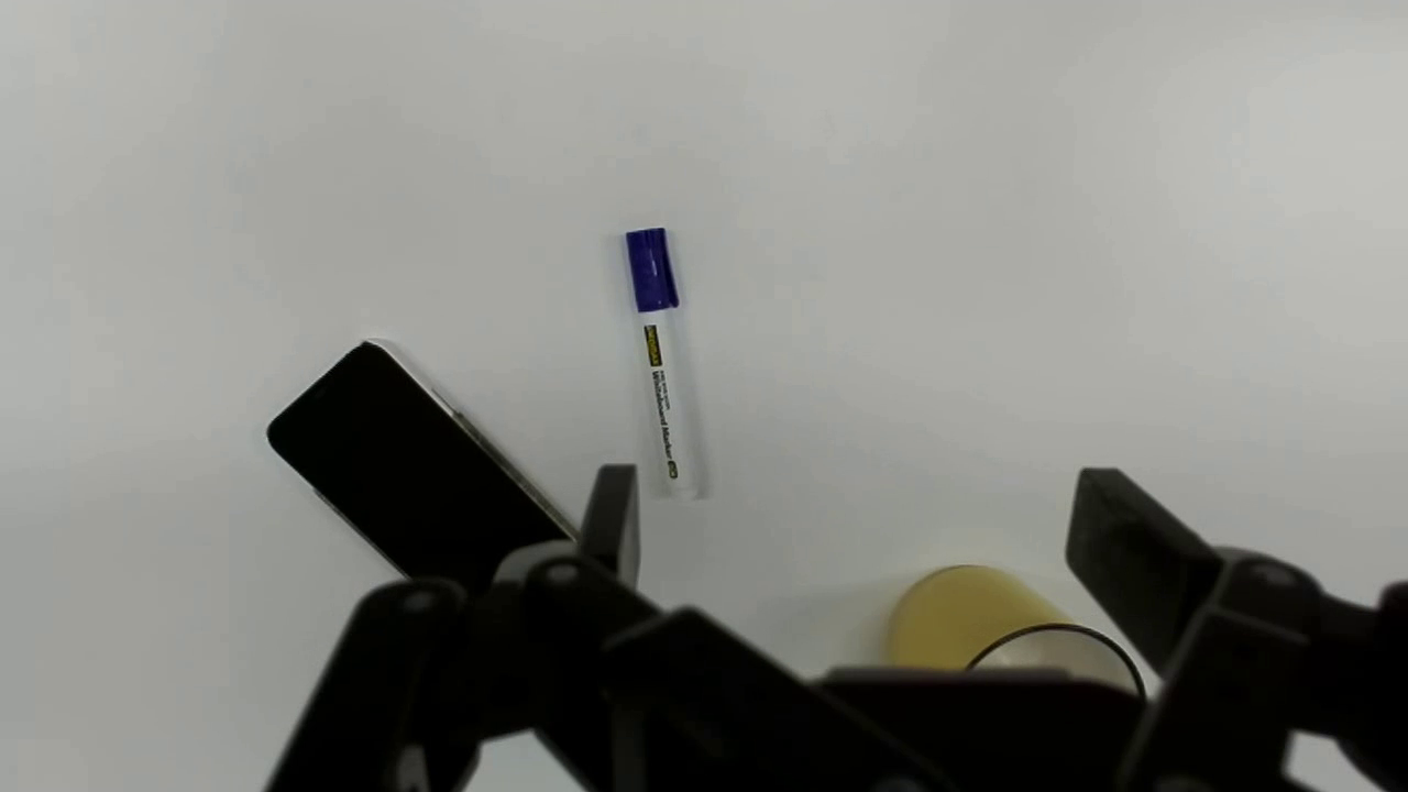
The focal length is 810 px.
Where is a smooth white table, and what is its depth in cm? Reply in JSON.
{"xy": [1211, 275], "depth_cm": 41.1}
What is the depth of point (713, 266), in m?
0.39
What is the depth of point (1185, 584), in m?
0.12
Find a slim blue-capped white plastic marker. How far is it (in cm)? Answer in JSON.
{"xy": [663, 367], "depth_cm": 37.8}
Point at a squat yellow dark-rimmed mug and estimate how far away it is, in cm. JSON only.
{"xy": [958, 616], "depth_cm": 37.8}
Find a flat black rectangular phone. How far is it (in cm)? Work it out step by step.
Pixel: (407, 463)
Edges: (363, 536), (472, 428)
Size in the image = sqrt((472 - 363)^2 + (536 - 428)^2) = 153 px
Actual size: about 7.4 cm
Depth = focal length * actual size / size in the image = 810 * 7.4 / 153 = 39.2 cm
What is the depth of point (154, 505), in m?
0.38
